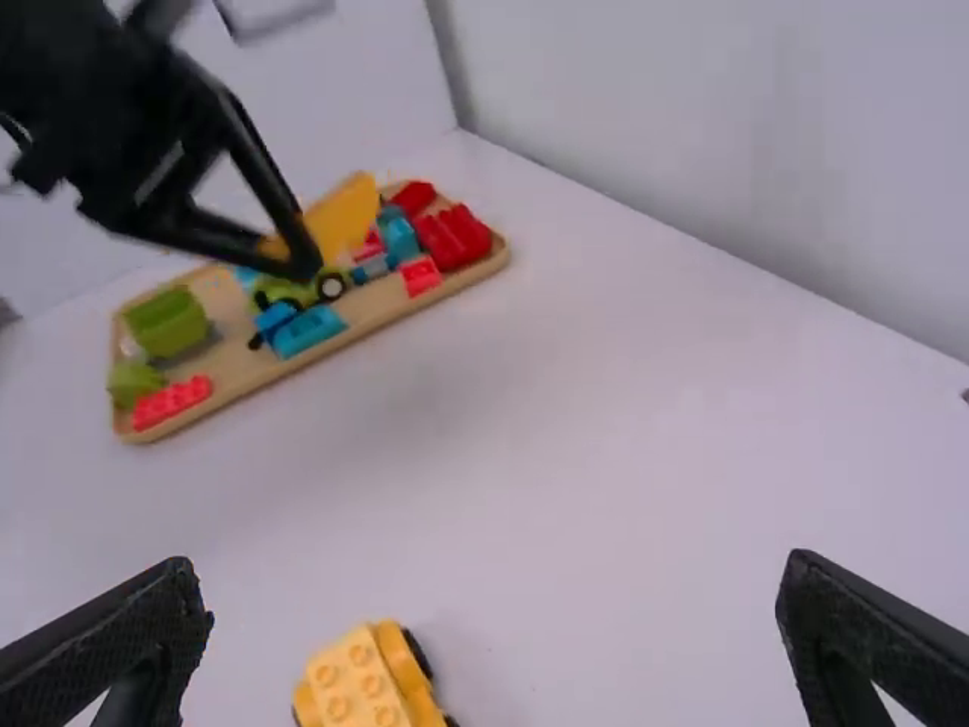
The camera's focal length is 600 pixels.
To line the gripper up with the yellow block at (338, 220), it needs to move 2.7 inches left.
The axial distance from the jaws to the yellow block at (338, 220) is 7.9 inches.
